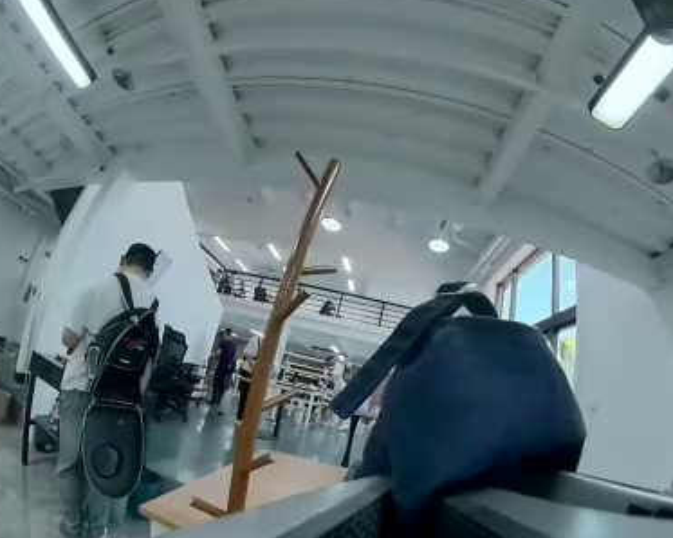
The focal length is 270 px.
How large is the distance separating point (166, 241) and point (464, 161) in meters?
3.869

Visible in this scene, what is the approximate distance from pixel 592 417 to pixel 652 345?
3.581ft

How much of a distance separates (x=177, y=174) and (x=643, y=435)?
4.959m

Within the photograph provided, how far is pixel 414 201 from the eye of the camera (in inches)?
79.09

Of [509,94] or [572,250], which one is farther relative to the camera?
[572,250]

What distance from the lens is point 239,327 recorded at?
6.478 metres

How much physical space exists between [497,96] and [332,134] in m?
1.134

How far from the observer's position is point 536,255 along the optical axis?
472.9 centimetres

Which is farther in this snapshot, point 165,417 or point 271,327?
point 165,417

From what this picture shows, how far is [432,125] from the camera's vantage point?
66.76 inches

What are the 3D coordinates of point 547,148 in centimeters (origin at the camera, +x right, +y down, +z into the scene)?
(129.8, -87.3, 144.6)

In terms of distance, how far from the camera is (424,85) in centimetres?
147.9

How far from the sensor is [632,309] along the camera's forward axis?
5.897ft

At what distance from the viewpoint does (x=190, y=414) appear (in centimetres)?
379.2

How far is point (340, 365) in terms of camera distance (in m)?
5.509

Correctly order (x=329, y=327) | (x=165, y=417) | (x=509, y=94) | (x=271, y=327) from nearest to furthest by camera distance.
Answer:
1. (x=271, y=327)
2. (x=509, y=94)
3. (x=165, y=417)
4. (x=329, y=327)

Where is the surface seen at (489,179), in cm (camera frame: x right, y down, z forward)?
(99.0, -65.2, 167.2)
